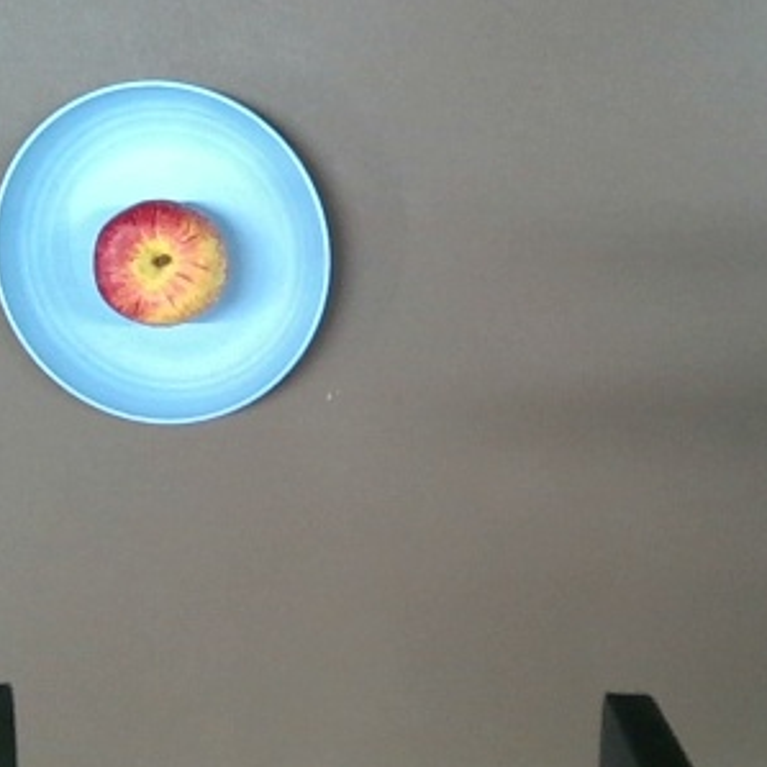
1. If arms enter from the left and right edges of the photo and the nearer arm always does the grasp, should the right arm take the blue plate @ 126,144?
no
2. Which way should the gripper drift, right or left, to bump into the apple?
left
3. If this photo were printed on thin paper, held up to a light and viewed from the back, on which side would the apple be: left or right?
right
4. Is the blue plate @ 126,144 lost if only the left half of the frame is kept?
no
5. Holding which one near the lens would still let the robot see more of the scene, the apple or the blue plate @ 126,144?
the apple
